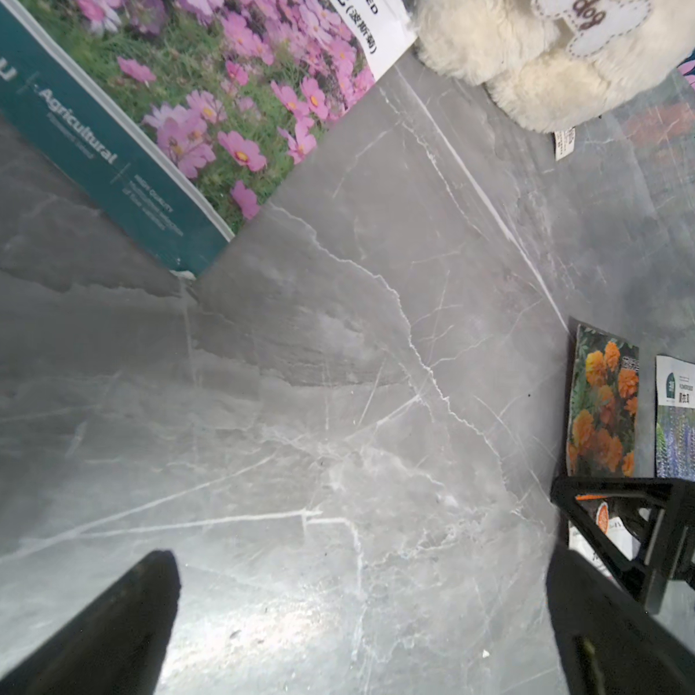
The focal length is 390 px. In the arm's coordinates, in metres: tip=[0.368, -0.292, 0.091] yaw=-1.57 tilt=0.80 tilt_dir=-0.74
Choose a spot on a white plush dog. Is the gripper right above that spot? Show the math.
White plush dog: at (557, 70)
Where the gripper would land: (264, 499)
Gap right in the picture: about 0.141 m
Gap up in the picture: about 0.203 m
Picture right, in the arm's axes = (cos(yaw), sin(yaw)) = (cos(-1.57), sin(-1.57)) = (0.001, -1.000)
Picture up, in the arm's axes = (-sin(yaw), cos(yaw)) = (1.000, 0.001)
Move = gap right * picture right + gap up * picture up = 0.141 * (0.001, -1.000) + 0.203 * (1.000, 0.001) = (0.203, -0.141) m
Goal = tip + move = (0.368, -0.292) + (0.203, -0.141) = (0.571, -0.433) m
Distance to move = sqrt(0.203^2 + (-0.141)^2) = 0.247 m
Lined up (within 0.02 m)? 0.247 >= 0.02, so no
